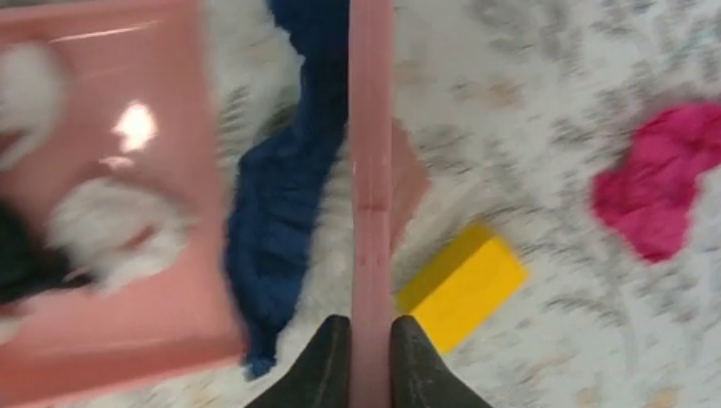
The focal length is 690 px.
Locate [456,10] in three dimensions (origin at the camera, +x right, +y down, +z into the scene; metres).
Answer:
(0.038, -0.075, 0.274)

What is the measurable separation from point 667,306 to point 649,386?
0.04 m

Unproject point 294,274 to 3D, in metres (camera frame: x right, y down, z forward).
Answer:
(-0.026, 0.028, 0.272)

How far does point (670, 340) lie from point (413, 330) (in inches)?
9.56

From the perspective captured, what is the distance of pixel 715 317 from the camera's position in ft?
1.07

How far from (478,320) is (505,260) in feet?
0.09

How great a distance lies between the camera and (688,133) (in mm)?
287

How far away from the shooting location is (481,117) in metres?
0.28

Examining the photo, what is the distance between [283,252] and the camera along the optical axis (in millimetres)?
270

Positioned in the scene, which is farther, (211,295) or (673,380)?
(673,380)

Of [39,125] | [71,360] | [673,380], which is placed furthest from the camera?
[673,380]

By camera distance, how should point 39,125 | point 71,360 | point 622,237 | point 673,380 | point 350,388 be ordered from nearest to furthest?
1. point 350,388
2. point 39,125
3. point 71,360
4. point 622,237
5. point 673,380

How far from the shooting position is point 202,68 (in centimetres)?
26.4

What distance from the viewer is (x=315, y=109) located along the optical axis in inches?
10.41

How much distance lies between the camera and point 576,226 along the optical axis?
303 millimetres

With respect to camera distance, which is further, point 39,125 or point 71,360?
point 71,360

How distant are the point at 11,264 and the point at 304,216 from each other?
11.1 cm

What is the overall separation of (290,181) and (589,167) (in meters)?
0.13

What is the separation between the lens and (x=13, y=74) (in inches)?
9.88

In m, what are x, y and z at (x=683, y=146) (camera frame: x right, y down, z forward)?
(0.135, -0.024, 0.287)

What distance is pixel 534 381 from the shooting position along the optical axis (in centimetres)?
31.9

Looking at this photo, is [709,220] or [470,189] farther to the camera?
[709,220]

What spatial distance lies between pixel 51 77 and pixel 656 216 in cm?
24.2
